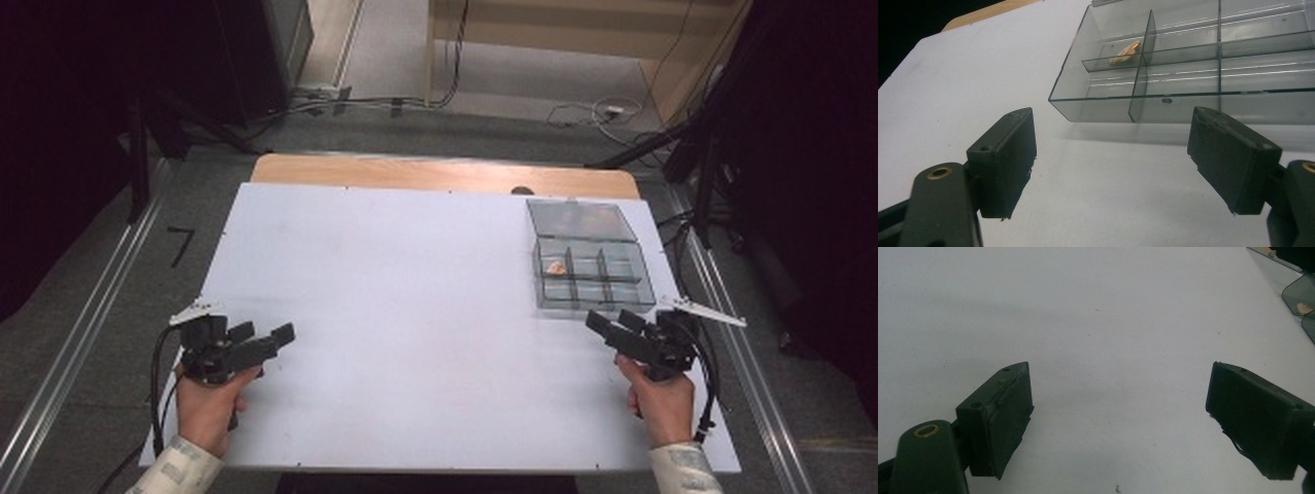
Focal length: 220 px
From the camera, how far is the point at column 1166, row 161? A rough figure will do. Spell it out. one hundred sixty-two millimetres
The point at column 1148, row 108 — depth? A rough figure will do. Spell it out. one hundred fifty-four millimetres
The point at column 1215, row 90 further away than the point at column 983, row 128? nope
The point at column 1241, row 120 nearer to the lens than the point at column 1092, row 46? yep
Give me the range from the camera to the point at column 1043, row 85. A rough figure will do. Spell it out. two hundred sixty-five millimetres
